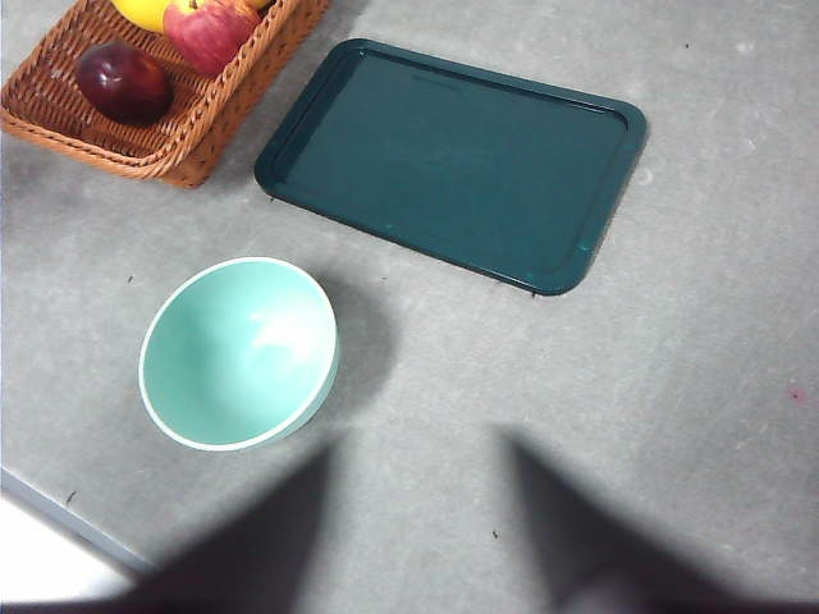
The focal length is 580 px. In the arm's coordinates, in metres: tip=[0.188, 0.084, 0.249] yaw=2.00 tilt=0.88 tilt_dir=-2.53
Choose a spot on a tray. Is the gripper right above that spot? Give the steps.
Tray: at (449, 160)
Spot straight below the gripper: (504, 548)
Error right in the image: about -0.024 m
Error up in the image: about 0.268 m
Image right, in the arm's axes = (cos(yaw), sin(yaw)) = (cos(2.00), sin(2.00)) = (-0.416, 0.909)
Image up, in the arm's axes = (-sin(yaw), cos(yaw)) = (-0.909, -0.416)
Move = error right * image right + error up * image up = -0.024 * (-0.416, 0.909) + 0.268 * (-0.909, -0.416) = (-0.234, -0.133) m
New position = tip + move = (0.188, 0.084) + (-0.234, -0.133) = (-0.046, -0.049) m
Distance to move = sqrt((-0.234)^2 + (-0.133)^2) = 0.269 m
Lined up (within 0.02 m)? 0.269 >= 0.02, so no
